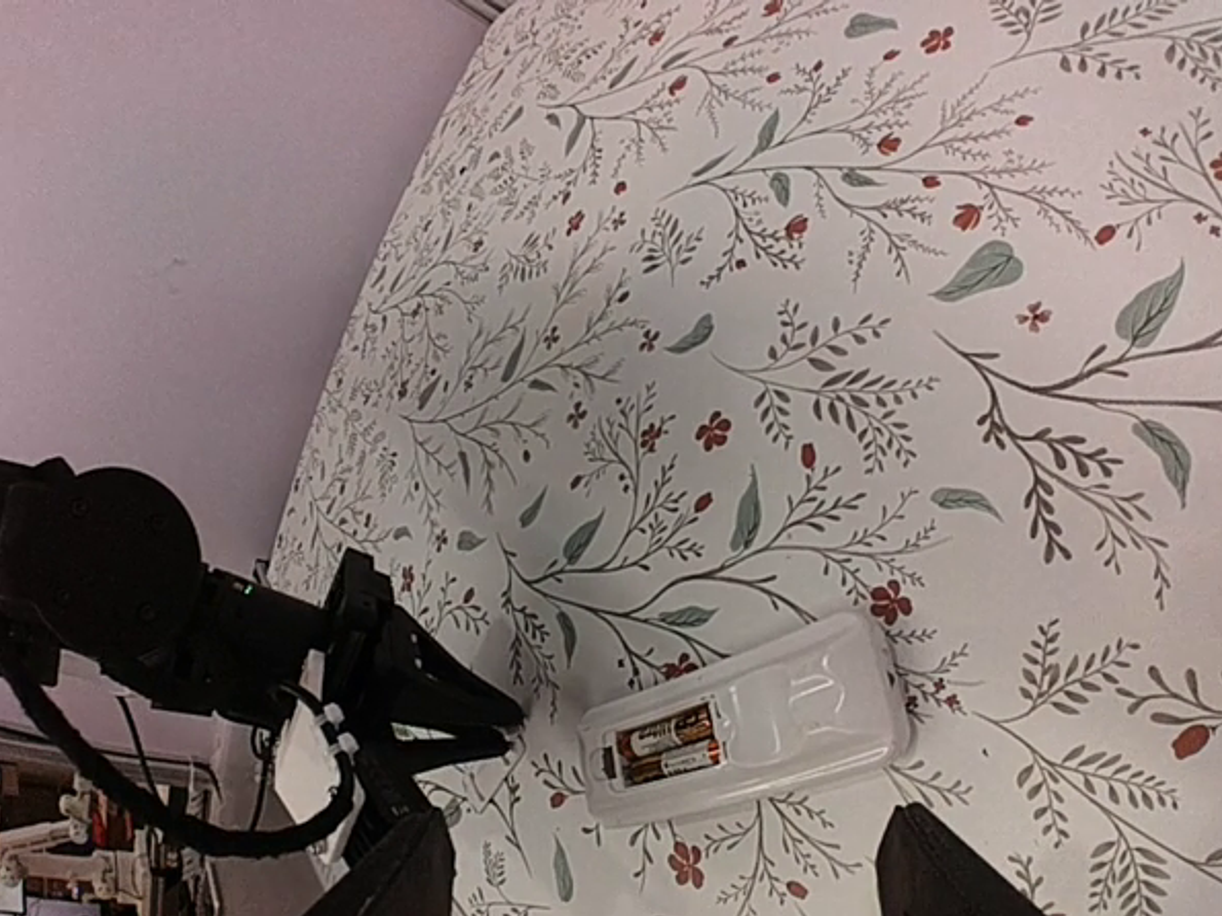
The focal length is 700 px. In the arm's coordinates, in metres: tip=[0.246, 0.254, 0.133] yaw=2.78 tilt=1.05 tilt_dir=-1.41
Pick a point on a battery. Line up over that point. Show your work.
Battery: pixel (684, 728)
Where the gripper would land: (944, 797)
Error right in the picture ~ -0.083 m
Error up in the picture ~ 0.030 m
Picture right, in the arm's axes = (cos(yaw), sin(yaw)) = (cos(2.78), sin(2.78)) = (-0.935, 0.354)
Picture up, in the arm's axes = (-sin(yaw), cos(yaw)) = (-0.354, -0.935)
Move = error right * picture right + error up * picture up = -0.083 * (-0.935, 0.354) + 0.030 * (-0.354, -0.935) = (0.067, -0.057) m
New position = tip + move = (0.246, 0.254) + (0.067, -0.057) = (0.313, 0.197) m
Length of the move = sqrt(0.067**2 + (-0.057)**2) = 0.088 m
Lined up to begin with (within 0.02 m)? 0.088 >= 0.02, so no
